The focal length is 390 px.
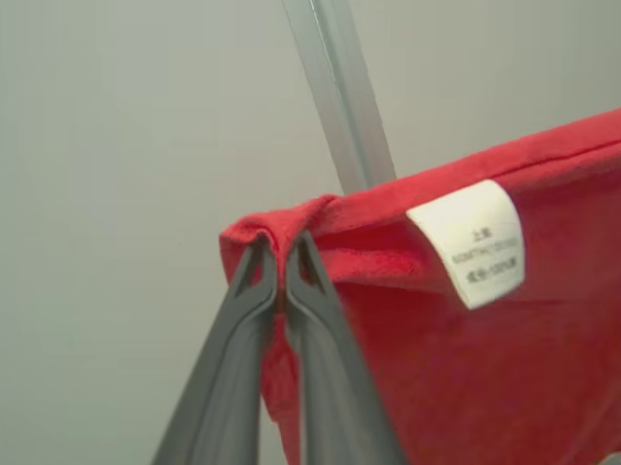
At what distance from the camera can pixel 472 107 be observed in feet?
1.60

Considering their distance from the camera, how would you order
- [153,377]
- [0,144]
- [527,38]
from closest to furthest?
1. [0,144]
2. [153,377]
3. [527,38]

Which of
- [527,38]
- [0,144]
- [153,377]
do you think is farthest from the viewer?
[527,38]

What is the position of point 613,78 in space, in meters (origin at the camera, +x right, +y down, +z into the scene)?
(0.406, -0.207, 0.535)

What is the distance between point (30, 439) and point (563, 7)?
0.83 metres

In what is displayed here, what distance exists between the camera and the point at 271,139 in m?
0.42

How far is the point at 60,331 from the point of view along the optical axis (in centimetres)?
38.7

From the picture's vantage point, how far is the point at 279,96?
0.42 meters

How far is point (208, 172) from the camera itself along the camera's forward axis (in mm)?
410

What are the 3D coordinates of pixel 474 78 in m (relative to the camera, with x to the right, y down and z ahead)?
(0.201, -0.191, 0.484)

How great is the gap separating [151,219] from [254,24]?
0.793ft

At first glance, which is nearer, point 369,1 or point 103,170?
point 103,170

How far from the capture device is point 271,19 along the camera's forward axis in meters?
0.41

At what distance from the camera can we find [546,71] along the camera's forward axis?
20.01 inches

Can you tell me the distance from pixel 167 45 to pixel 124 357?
34.6 centimetres

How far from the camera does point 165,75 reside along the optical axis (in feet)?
1.27

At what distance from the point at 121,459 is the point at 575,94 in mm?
726

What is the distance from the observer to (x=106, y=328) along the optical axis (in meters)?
0.40

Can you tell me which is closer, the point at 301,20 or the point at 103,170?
the point at 103,170

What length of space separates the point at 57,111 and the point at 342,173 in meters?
0.32

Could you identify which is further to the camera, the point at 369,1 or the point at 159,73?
the point at 369,1

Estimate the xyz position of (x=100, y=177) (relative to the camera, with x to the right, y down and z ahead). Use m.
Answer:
(-0.222, -0.058, 0.380)

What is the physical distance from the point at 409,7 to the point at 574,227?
0.40 metres
